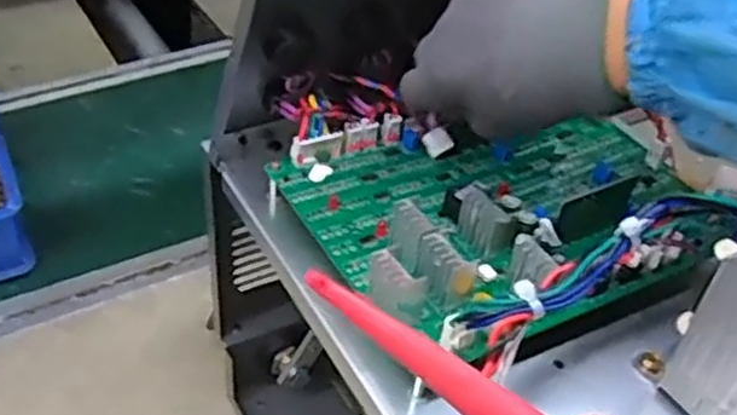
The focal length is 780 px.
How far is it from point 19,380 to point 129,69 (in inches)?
19.07

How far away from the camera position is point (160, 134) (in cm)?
89.3

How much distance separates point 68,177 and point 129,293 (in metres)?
0.198

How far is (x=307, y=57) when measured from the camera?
0.422m

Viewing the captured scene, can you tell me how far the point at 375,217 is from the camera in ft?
1.349

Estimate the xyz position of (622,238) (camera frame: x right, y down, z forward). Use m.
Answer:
(0.102, 0.013, 0.329)

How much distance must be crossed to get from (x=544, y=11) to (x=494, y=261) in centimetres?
12.4

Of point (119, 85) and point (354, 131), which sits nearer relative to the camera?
point (354, 131)

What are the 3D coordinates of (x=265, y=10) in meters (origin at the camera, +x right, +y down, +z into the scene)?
(-0.054, -0.103, 0.408)

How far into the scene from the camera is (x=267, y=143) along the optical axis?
0.487 m

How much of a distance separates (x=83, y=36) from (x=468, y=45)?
2.550ft

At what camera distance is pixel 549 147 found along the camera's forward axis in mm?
473

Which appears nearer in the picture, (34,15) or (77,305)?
(77,305)

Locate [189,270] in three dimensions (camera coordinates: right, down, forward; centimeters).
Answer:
(-17.0, 6.0, 73.3)

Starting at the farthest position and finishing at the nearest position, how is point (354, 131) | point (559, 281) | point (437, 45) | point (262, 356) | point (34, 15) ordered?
point (34, 15) → point (262, 356) → point (354, 131) → point (437, 45) → point (559, 281)

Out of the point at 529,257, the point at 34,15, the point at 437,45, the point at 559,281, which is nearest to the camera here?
the point at 559,281

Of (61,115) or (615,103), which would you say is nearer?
(615,103)

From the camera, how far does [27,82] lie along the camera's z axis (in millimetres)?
982

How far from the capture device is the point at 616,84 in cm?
37.3

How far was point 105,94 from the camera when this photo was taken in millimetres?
943

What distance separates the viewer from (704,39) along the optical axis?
326 millimetres

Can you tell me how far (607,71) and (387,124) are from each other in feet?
0.432

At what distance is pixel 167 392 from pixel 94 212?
0.249 metres
